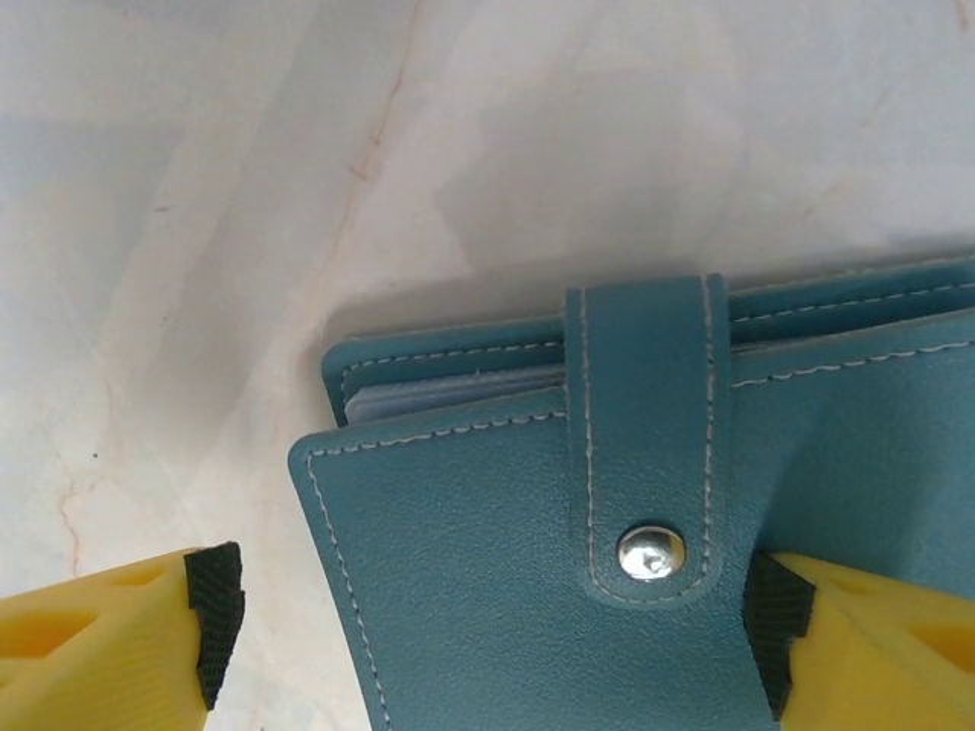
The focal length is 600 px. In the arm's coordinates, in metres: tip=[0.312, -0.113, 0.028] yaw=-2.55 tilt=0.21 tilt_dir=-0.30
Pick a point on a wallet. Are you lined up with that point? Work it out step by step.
Wallet: at (503, 503)
Where the gripper would land: (493, 579)
Error right in the image: about 0.002 m
Error up in the image: about 0.013 m
Image right, in the arm's axes = (cos(yaw), sin(yaw)) = (cos(-2.55), sin(-2.55)) = (-0.830, -0.558)
Image up, in the arm's axes = (-sin(yaw), cos(yaw)) = (0.558, -0.830)
Move = error right * image right + error up * image up = 0.002 * (-0.830, -0.558) + 0.013 * (0.558, -0.830) = (0.006, -0.012) m
Goal = tip + move = (0.312, -0.113) + (0.006, -0.012) = (0.318, -0.125) m
Length of the move = sqrt(0.006^2 + (-0.012)^2) = 0.013 m
Lined up (within 0.02 m)? 0.013 < 0.02, so yes
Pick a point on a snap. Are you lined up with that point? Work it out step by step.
Snap: at (649, 553)
Where the gripper would land: (493, 579)
Error right in the image: about 0.023 m
Error up in the image: about 0.007 m
Image right, in the arm's axes = (cos(yaw), sin(yaw)) = (cos(-2.55), sin(-2.55)) = (-0.830, -0.558)
Image up, in the arm's axes = (-sin(yaw), cos(yaw)) = (0.558, -0.830)
Move = error right * image right + error up * image up = 0.023 * (-0.830, -0.558) + 0.007 * (0.558, -0.830) = (-0.015, -0.019) m
Goal = tip + move = (0.312, -0.113) + (-0.015, -0.019) = (0.297, -0.132) m
Length of the move = sqrt((-0.015)^2 + (-0.019)^2) = 0.024 m
Lined up (within 0.02 m)? 0.024 >= 0.02, so no
